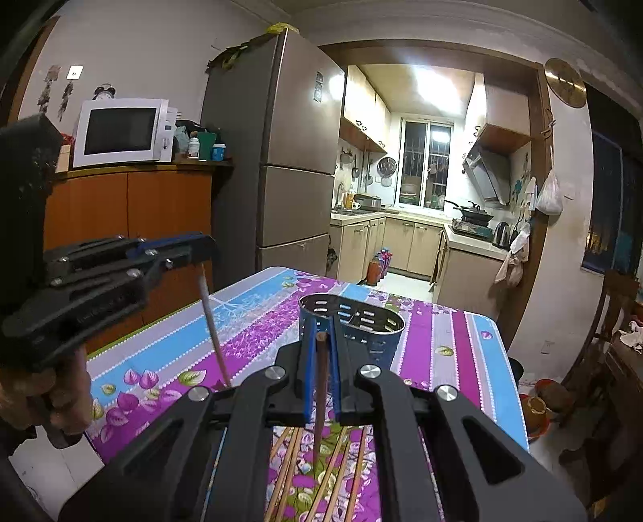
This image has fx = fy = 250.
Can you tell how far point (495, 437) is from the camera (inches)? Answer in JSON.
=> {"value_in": 1.7}
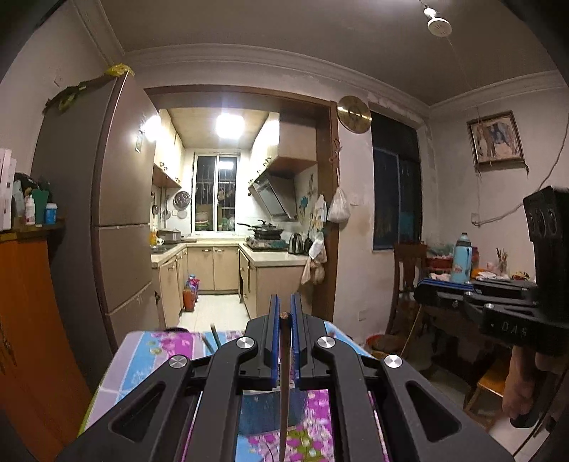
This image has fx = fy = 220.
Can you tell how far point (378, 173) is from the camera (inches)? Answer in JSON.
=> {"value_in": 70.6}
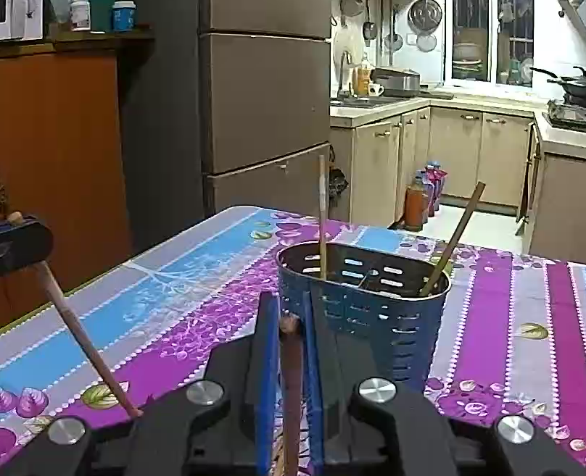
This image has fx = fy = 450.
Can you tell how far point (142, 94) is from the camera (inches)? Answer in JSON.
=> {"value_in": 44.5}
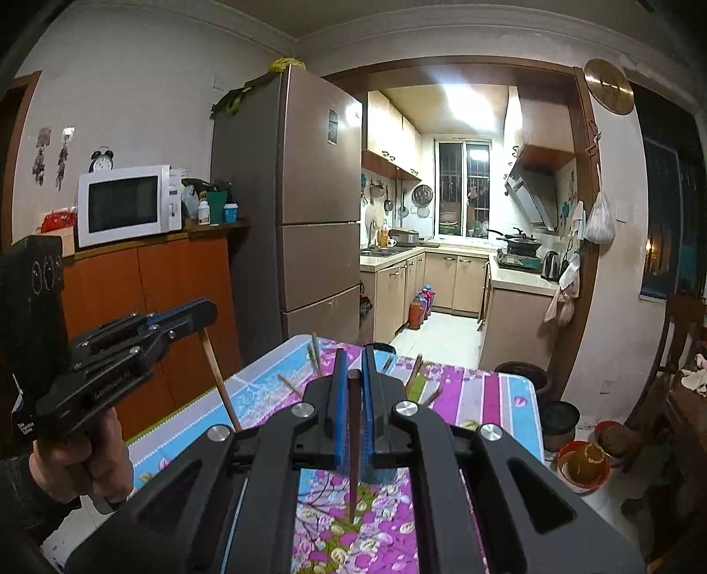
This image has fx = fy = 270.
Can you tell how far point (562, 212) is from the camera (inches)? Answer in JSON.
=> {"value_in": 60.0}
